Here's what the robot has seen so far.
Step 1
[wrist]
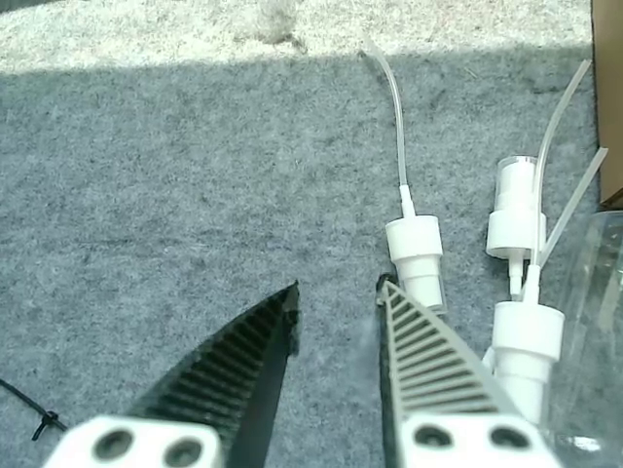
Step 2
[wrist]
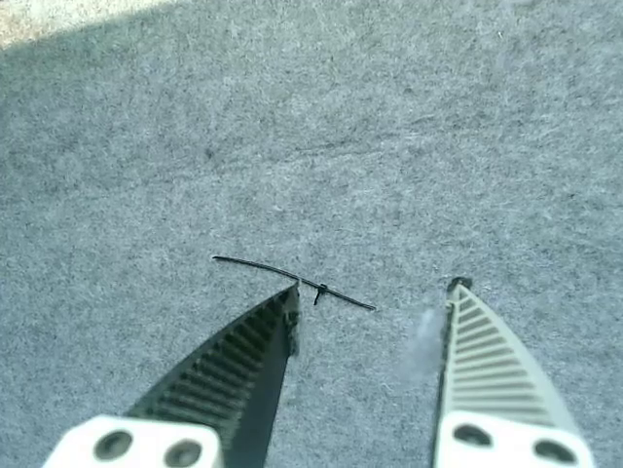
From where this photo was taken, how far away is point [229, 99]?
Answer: 268 millimetres
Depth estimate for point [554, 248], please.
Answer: 231 millimetres
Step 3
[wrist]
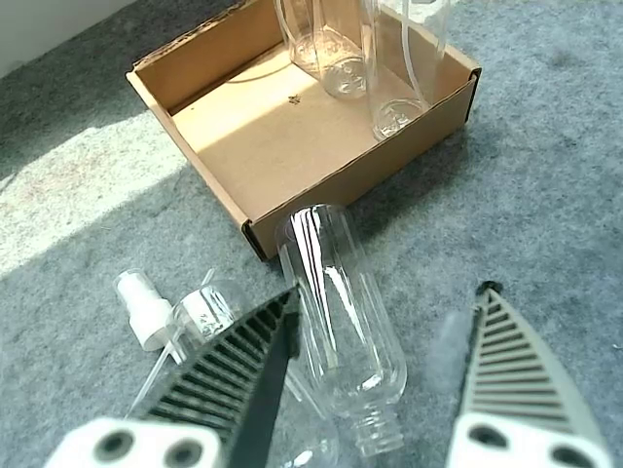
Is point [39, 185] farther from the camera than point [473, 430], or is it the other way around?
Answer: Point [39, 185]
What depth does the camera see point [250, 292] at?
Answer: 236 millimetres
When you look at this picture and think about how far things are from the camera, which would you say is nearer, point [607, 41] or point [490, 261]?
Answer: Point [490, 261]
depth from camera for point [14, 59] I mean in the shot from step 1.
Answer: 268 millimetres
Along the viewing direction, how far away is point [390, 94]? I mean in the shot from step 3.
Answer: 281 millimetres
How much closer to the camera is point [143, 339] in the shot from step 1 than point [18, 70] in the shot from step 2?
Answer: 100 millimetres
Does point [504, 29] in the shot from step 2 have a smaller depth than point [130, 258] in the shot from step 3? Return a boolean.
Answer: True
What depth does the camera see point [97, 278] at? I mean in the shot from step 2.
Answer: 319 millimetres
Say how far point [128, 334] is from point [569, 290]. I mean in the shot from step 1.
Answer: 199 millimetres
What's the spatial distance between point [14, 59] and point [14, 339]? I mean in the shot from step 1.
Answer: 170 millimetres
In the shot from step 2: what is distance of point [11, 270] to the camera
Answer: 342 millimetres
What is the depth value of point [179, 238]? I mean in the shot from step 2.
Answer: 295 millimetres
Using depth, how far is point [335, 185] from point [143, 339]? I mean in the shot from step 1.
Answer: 117 millimetres
